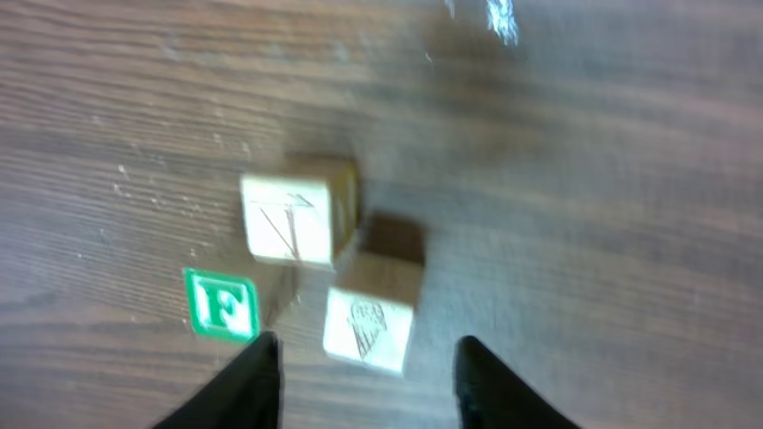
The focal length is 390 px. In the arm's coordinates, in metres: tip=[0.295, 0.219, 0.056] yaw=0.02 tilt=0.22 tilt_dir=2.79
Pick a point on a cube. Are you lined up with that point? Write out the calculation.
Cube: pixel (374, 292)
Where the gripper would land: (410, 247)
Offset right in the picture ≈ -0.008 m
Offset up in the picture ≈ -0.005 m
Picture right, in the arm's axes = (cos(yaw), sin(yaw)) = (cos(0.02), sin(0.02)) = (1.000, 0.020)
Picture up, in the arm's axes = (-sin(yaw), cos(yaw)) = (-0.020, 1.000)
Move = offset right * picture right + offset up * picture up = -0.008 * (1.000, 0.020) + (-0.005) * (-0.020, 1.000) = (-0.008, -0.005) m
Goal = tip + move = (0.295, 0.219) + (-0.008, -0.005) = (0.287, 0.214) m
Distance to move = sqrt((-0.008)^2 + (-0.005)^2) = 0.009 m
Lined up (within 0.02 m)? 0.009 < 0.02, so yes
